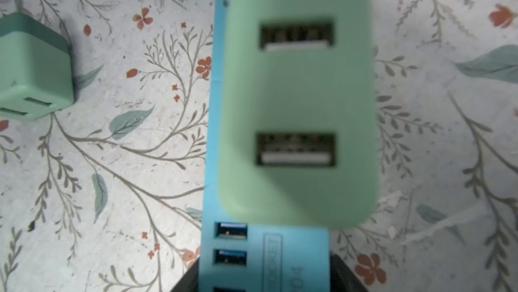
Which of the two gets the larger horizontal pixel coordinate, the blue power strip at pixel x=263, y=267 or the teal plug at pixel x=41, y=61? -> the blue power strip
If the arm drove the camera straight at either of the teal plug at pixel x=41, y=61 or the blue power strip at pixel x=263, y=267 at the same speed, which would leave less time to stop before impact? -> the blue power strip
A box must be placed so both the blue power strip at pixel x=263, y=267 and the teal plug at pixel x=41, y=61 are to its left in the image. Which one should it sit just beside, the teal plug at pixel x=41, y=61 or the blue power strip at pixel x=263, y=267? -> the blue power strip
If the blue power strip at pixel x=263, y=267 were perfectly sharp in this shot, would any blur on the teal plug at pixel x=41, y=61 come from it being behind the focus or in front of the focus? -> behind the focus
